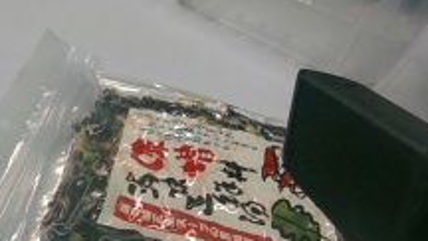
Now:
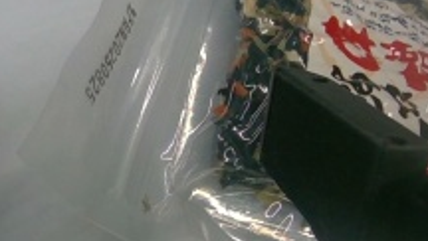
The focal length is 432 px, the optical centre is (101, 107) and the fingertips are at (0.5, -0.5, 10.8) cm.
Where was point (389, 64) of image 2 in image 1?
[174, 162]
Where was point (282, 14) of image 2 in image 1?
[100, 144]
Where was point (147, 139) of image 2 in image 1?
out of view
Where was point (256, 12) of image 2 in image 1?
[83, 146]
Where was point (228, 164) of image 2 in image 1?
out of view
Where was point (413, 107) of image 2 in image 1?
[183, 189]
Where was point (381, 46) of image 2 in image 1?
[173, 150]
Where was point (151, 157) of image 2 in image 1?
out of view
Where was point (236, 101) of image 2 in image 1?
[58, 209]
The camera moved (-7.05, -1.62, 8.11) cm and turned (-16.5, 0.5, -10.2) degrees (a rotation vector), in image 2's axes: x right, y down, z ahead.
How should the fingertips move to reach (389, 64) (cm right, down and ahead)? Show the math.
Match in image 1: (174, 162)
Lens distortion: small
Corrected for the turn = (174, 162) rotated by (16.5, -0.5, 10.2) degrees = (170, 49)
Shift in x = 170 - 389 = -219 px
Pixels from centre = 170 - 101 = 69 px
Depth = (focal length · move right - pixels from centre · move ahead) / shift = (432 · (-7.05) - 69 · 8.11) / (-219) = (-3045.6 - 559.59) / (-219) = -3605.19 / (-219) = 16.5 cm
Right of the camera = (x - centre x) · depth / focal length = (389 - 101) · 16.5 / 432 = 11.0 cm
Down from the camera = (y - centre y) · depth / focal length = (64 - 107) · 16.5 / 432 = -1.6 cm
From the fingertips = (right, down, depth) - fingertips = (11.0, -1.6, 16.5) - (0.5, -0.5, 10.8) = (10.5, -1.1, 5.7) cm
Would the fingertips close on that exact spot? no
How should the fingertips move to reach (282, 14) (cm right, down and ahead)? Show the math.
Match in image 1: (100, 144)
Lens distortion: small
Corrected for the turn = (100, 144) rotated by (16.5, -0.5, 10.2) degrees = (101, 18)
Shift in x = 101 - 282 = -181 px
Pixels from centre = 101 - 101 = 0 px
Depth = (focal length · move right - pixels from centre · move ahead) / shift = (432 · (-7.05) - 0 · 8.11) / (-181) = (-3045.6 - 0) / (-181) = -3045.6 / (-181) = 16.8 cm
Right of the camera = (x - centre x) · depth / focal length = (282 - 101) · 16.8 / 432 = 7.0 cm
Down from the camera = (y - centre y) · depth / focal length = (14 - 107) · 16.8 / 432 = -3.6 cm
From the fingertips = (right, down, depth) - fingertips = (7.0, -3.6, 16.8) - (0.5, -0.5, 10.8) = (6.5, -3.1, 6.0) cm
Would the fingertips close on that exact spot? no
